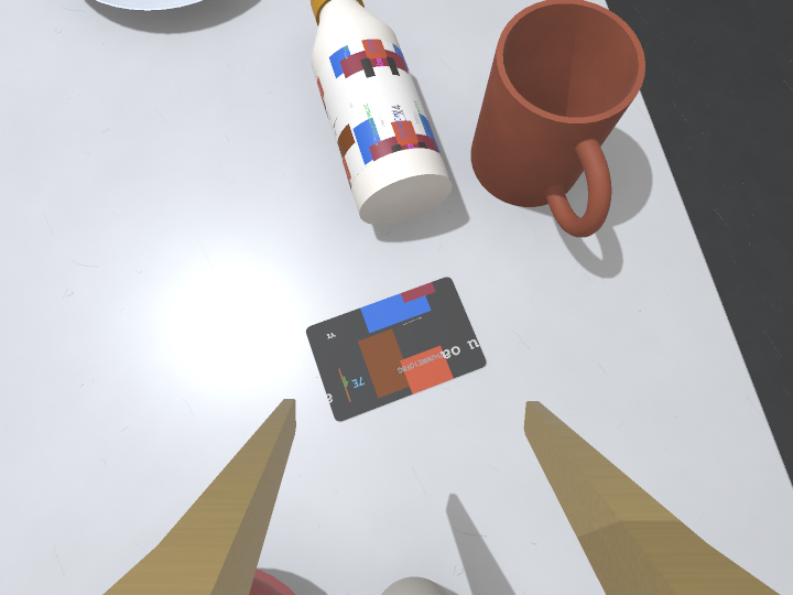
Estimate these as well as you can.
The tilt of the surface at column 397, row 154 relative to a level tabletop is 2°.
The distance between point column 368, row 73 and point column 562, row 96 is 4.4 inches.
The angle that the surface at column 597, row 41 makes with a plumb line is 0°.
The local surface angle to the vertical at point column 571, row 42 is 0°.
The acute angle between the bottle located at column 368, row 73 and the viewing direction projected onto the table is 17°.
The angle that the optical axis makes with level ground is 75°.
